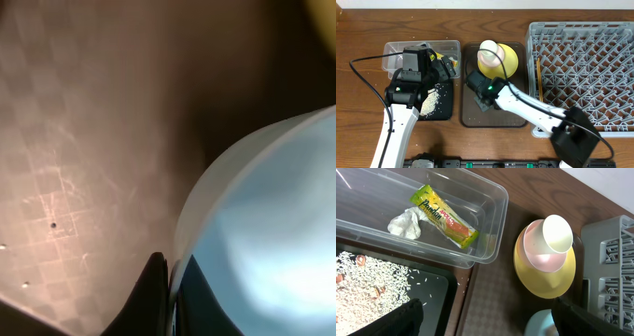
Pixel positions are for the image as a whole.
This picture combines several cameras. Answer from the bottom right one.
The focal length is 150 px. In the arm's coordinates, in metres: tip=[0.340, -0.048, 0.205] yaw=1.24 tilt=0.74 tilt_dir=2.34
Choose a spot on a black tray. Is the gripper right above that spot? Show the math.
Black tray: pixel (436, 289)
Where the gripper would land: (443, 289)
Gap right in the image ≈ -0.011 m
Gap up in the image ≈ -0.001 m
Image right, in the arm's axes = (cos(yaw), sin(yaw)) = (cos(1.24), sin(1.24)) = (0.325, 0.946)
Image up, in the arm's axes = (-sin(yaw), cos(yaw)) = (-0.946, 0.325)
Move = gap right × image right + gap up × image up = -0.011 × (0.325, 0.946) + (-0.001) × (-0.946, 0.325) = (-0.003, -0.011) m
Target = tip + move = (0.340, -0.048) + (-0.003, -0.011) = (0.337, -0.059) m
Length of the move = √((-0.003)² + (-0.011)²) = 0.011 m
Lined up (within 0.02 m)? 0.011 < 0.02, so yes
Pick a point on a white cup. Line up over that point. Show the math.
White cup: pixel (557, 233)
Where the gripper would land: (443, 289)
Gap right in the image ≈ 0.207 m
Gap up in the image ≈ 0.111 m
Image right, in the arm's axes = (cos(yaw), sin(yaw)) = (cos(1.24), sin(1.24)) = (0.325, 0.946)
Image up, in the arm's axes = (-sin(yaw), cos(yaw)) = (-0.946, 0.325)
Move = gap right × image right + gap up × image up = 0.207 × (0.325, 0.946) + 0.111 × (-0.946, 0.325) = (-0.038, 0.232) m
Target = tip + move = (0.340, -0.048) + (-0.038, 0.232) = (0.302, 0.184) m
Length of the move = √((-0.038)² + 0.232²) = 0.235 m
Lined up before moving (within 0.02 m)? 0.235 ≥ 0.02, so no
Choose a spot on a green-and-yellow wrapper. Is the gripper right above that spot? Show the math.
Green-and-yellow wrapper: pixel (443, 217)
Where the gripper would land: (443, 289)
Gap right in the image ≈ -0.011 m
Gap up in the image ≈ 0.136 m
Image right, in the arm's axes = (cos(yaw), sin(yaw)) = (cos(1.24), sin(1.24)) = (0.325, 0.946)
Image up, in the arm's axes = (-sin(yaw), cos(yaw)) = (-0.946, 0.325)
Move = gap right × image right + gap up × image up = -0.011 × (0.325, 0.946) + 0.136 × (-0.946, 0.325) = (-0.132, 0.034) m
Target = tip + move = (0.340, -0.048) + (-0.132, 0.034) = (0.208, -0.014) m
Length of the move = √((-0.132)² + 0.034²) = 0.136 m
Lined up (within 0.02 m)? 0.136 ≥ 0.02, so no
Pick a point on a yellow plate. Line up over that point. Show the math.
Yellow plate: pixel (546, 284)
Where the gripper would land: (443, 289)
Gap right in the image ≈ 0.241 m
Gap up in the image ≈ 0.010 m
Image right, in the arm's axes = (cos(yaw), sin(yaw)) = (cos(1.24), sin(1.24)) = (0.325, 0.946)
Image up, in the arm's axes = (-sin(yaw), cos(yaw)) = (-0.946, 0.325)
Move = gap right × image right + gap up × image up = 0.241 × (0.325, 0.946) + 0.010 × (-0.946, 0.325) = (0.069, 0.231) m
Target = tip + move = (0.340, -0.048) + (0.069, 0.231) = (0.409, 0.183) m
Length of the move = √(0.069² + 0.231²) = 0.241 m
Lined up before moving (within 0.02 m)? 0.241 ≥ 0.02, so no
